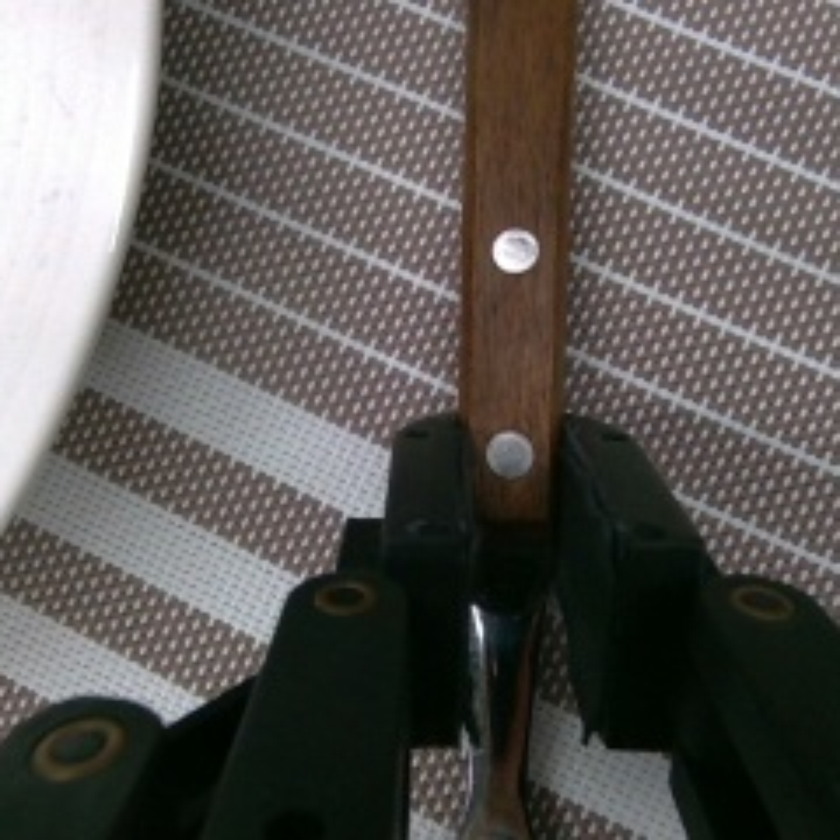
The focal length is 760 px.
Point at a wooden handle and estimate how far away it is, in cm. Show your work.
Pixel: (540, 103)
Endpoints: (465, 258), (566, 261)
Span in pixels = √((566 - 465)² + (261 - 258)²) = 101 px
Physical span ≈ 1.1 cm
Depth = focal length · physical span / span in pixels = 760 · 1.1 / 101 = 8.3 cm
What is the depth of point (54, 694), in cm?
11.7
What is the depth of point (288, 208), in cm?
11.9
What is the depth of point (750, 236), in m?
0.11
